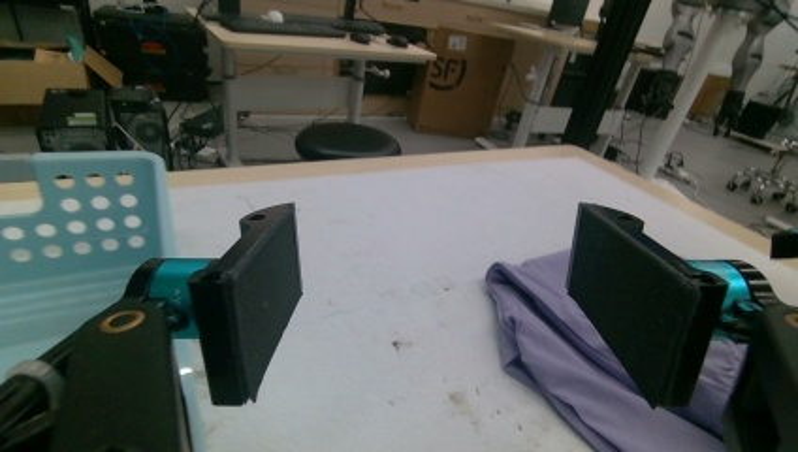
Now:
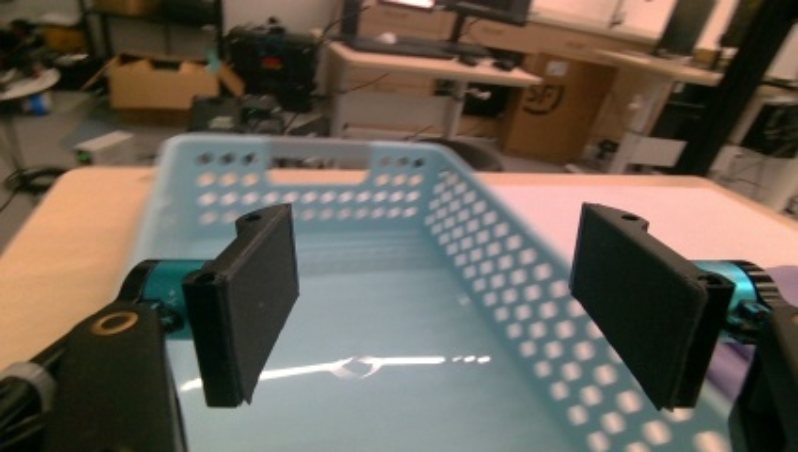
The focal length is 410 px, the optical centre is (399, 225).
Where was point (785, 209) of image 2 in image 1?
[665, 165]
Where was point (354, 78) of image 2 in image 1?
[241, 61]
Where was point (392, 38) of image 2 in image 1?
[280, 16]
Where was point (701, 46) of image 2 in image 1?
[586, 17]
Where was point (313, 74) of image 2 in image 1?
[206, 58]
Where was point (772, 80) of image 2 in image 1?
[645, 48]
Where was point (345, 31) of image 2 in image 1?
[223, 9]
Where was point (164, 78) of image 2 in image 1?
[15, 68]
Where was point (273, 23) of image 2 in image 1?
[150, 2]
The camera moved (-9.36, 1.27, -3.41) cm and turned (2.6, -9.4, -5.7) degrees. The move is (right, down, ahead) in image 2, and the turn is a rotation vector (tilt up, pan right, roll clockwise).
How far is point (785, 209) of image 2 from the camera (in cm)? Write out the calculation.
Match in image 1: (665, 165)
Lens distortion: small
With the camera's turn undone = (665, 165) rotated by (-2.6, 9.4, 5.7) degrees = (776, 211)
Disparity in x = 776 - 785 = -9 px, too small to triangulate
Depth by eye ≈ 258.0 cm
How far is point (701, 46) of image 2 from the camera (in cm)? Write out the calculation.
Match in image 1: (586, 17)
Lens distortion: small
With the camera's turn undone = (586, 17) rotated by (-2.6, 9.4, 5.7) degrees = (691, 45)
Disparity in x = 691 - 701 = -10 px
Pixels from centre = 691 - 399 = 292 px
Depth = (focal length · move right - pixels from centre · move ahead) / disparity = (410 · (-9.36) - 292 · (-3.41)) / (-10) = (-3837.6 - (-995.72)) / (-10) = -2841.88 / (-10) = 284.2 cm
